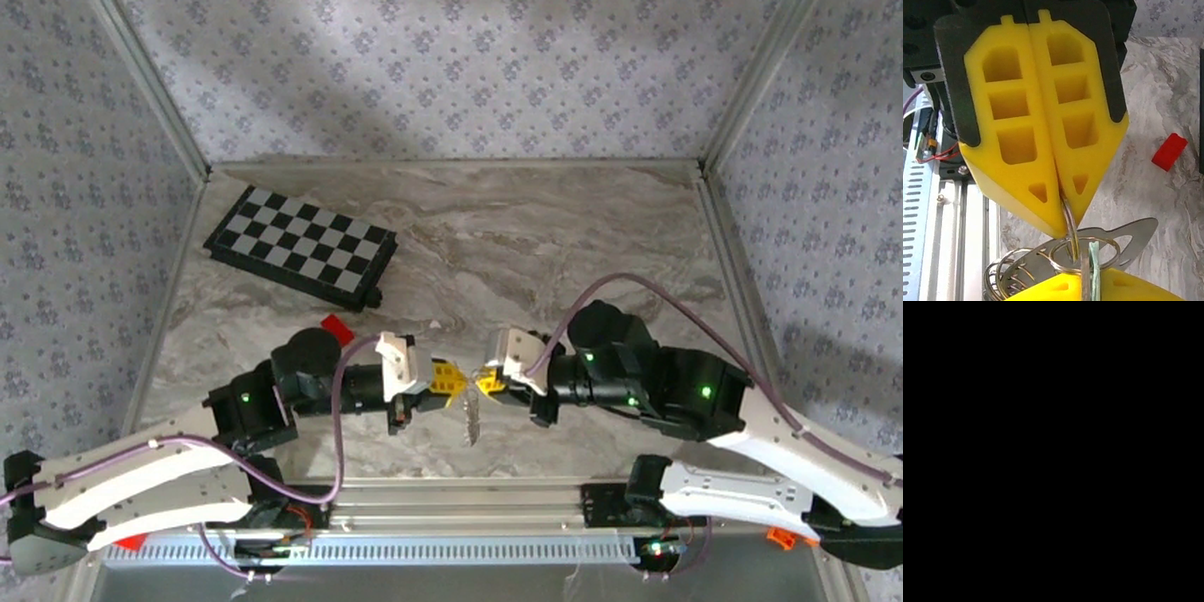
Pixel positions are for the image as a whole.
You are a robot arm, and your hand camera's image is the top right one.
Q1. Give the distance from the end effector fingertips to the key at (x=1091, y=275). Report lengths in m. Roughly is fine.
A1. 0.02 meters

